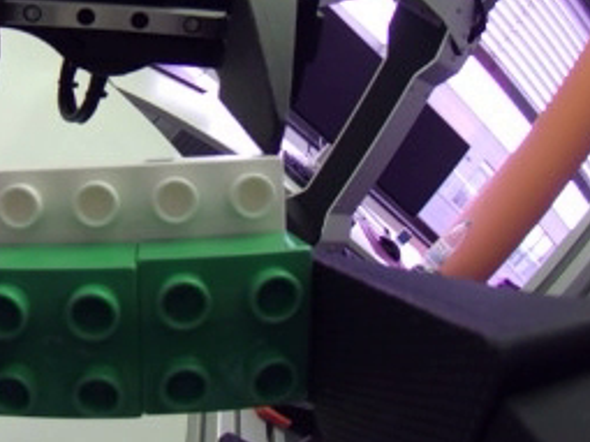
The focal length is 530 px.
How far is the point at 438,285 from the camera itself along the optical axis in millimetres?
81

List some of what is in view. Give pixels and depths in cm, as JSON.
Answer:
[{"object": "white plastic duplo brick", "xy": [144, 204], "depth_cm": 11.0}, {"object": "green plastic duplo block", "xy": [68, 343], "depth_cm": 9.4}]

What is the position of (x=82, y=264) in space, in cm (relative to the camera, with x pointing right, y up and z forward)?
(-3.9, -0.9, 9.3)

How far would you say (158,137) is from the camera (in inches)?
37.90

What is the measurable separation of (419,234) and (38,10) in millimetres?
2675

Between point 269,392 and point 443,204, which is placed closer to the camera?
point 269,392

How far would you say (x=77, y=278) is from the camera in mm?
92

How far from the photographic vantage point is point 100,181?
10.7cm

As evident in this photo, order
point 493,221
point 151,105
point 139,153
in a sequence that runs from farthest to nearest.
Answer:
1. point 493,221
2. point 151,105
3. point 139,153

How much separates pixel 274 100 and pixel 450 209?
9.817ft

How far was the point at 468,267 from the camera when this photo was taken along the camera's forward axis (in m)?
2.096

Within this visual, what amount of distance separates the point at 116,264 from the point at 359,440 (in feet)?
0.179

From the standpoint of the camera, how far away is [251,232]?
0.382 ft

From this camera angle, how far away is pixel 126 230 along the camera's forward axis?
0.109 meters

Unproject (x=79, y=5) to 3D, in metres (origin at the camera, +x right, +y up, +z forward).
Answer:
(-0.072, 0.074, 0.159)

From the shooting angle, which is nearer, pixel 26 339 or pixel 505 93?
pixel 26 339

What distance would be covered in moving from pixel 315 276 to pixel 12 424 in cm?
27.5

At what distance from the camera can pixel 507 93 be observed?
272.3 cm
